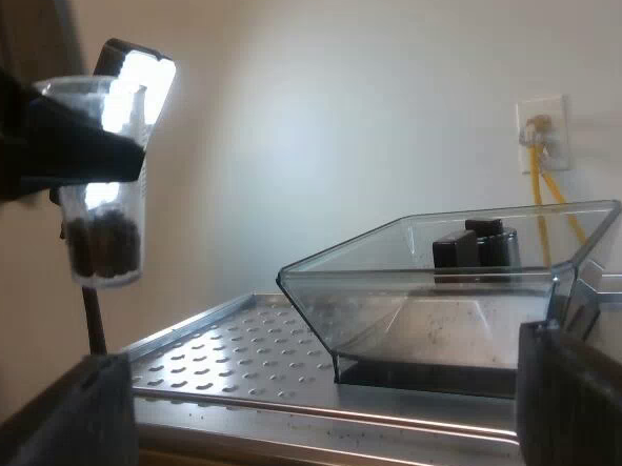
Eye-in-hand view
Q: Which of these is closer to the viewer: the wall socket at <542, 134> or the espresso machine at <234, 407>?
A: For the wall socket at <542, 134> versus the espresso machine at <234, 407>, closer to the camera is the espresso machine.
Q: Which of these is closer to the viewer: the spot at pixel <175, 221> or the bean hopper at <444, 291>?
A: For the spot at pixel <175, 221> versus the bean hopper at <444, 291>, closer to the camera is the bean hopper at <444, 291>.
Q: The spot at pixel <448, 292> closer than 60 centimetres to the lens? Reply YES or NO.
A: YES.
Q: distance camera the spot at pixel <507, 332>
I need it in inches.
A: Relative to the camera, the spot at pixel <507, 332> sits at a depth of 10.1 inches.
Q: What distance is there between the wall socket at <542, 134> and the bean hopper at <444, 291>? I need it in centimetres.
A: The straight-line distance between the wall socket at <542, 134> and the bean hopper at <444, 291> is 84.0 centimetres.
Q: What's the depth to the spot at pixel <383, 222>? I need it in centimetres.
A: The z-distance from the camera to the spot at pixel <383, 222> is 118.9 centimetres.
